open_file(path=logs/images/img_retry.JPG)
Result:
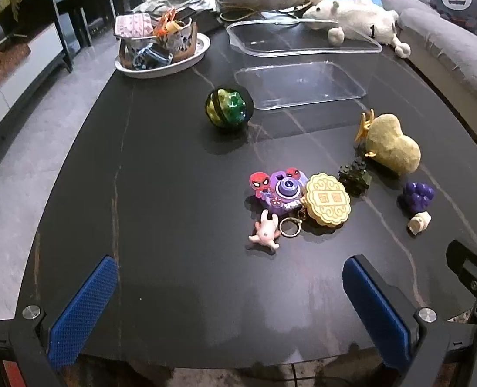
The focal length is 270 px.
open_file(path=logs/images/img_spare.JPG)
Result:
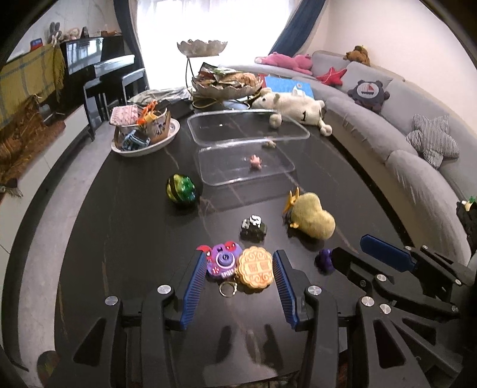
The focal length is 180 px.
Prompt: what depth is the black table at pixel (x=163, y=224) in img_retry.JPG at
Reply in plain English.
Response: Roughly 27.6 cm from the viewpoint.

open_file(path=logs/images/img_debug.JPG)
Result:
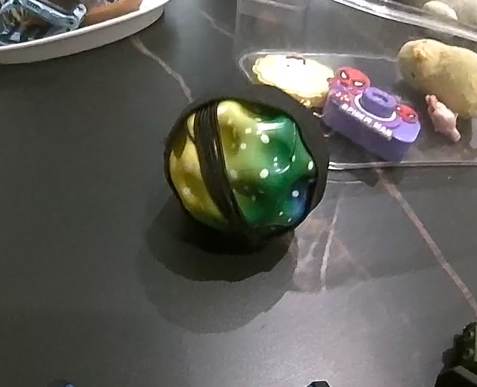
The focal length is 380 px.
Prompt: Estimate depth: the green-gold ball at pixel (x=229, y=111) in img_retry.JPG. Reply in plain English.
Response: Roughly 31.6 cm.

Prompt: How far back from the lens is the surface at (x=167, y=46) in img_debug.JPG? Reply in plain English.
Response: 28.6 cm from the camera.

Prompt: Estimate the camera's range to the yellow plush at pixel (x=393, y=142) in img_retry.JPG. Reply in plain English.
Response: About 27.8 cm from the camera.

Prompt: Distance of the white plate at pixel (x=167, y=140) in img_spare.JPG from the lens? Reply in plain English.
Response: Roughly 43.0 cm from the viewpoint.

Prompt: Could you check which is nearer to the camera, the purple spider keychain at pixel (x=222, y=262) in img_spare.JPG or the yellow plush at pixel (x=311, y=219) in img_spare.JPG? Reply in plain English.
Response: the purple spider keychain

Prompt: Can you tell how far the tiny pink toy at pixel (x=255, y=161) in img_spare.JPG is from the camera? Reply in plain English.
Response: It's 33.9 cm away.

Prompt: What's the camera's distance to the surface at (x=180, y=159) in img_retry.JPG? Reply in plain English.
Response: Somewhere near 33.1 cm.

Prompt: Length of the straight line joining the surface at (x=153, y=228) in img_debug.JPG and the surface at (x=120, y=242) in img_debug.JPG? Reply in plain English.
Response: Somewhere around 1.6 cm.

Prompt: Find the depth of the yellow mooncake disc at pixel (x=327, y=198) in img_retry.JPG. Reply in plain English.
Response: It's roughly 26.2 cm from the lens.

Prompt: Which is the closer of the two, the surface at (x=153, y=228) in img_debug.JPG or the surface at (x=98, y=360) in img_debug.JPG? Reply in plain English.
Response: The surface at (x=98, y=360) in img_debug.JPG is nearer the lens.

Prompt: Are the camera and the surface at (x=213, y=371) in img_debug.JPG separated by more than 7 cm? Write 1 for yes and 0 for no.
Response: 1

